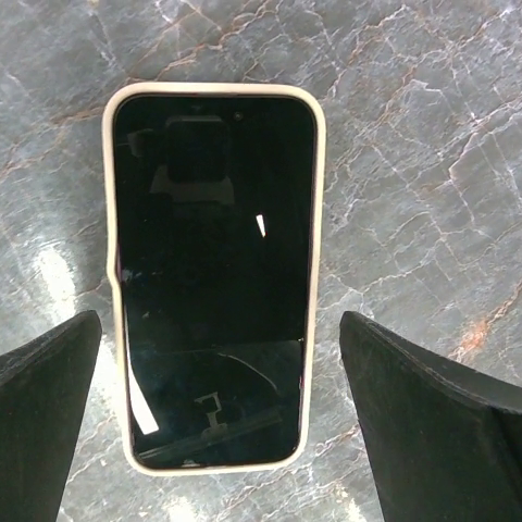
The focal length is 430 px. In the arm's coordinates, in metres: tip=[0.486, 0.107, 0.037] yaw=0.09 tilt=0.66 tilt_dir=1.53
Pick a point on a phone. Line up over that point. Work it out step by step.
Phone: at (212, 273)
Where the gripper would land: (216, 310)
Gap right in the picture ~ -0.002 m
Gap up in the picture ~ 0.015 m
Picture right, in the arm's axes = (cos(yaw), sin(yaw)) = (cos(0.09), sin(0.09)) = (0.996, 0.090)
Picture up, in the arm's axes = (-sin(yaw), cos(yaw)) = (-0.090, 0.996)
Move = gap right * picture right + gap up * picture up = -0.002 * (0.996, 0.090) + 0.015 * (-0.090, 0.996) = (-0.003, 0.015) m
Target = tip + move = (0.486, 0.107) + (-0.003, 0.015) = (0.483, 0.122) m
Length of the move = sqrt((-0.003)**2 + 0.015**2) = 0.015 m
Lined up to begin with (within 0.02 m)? 0.015 < 0.02, so yes
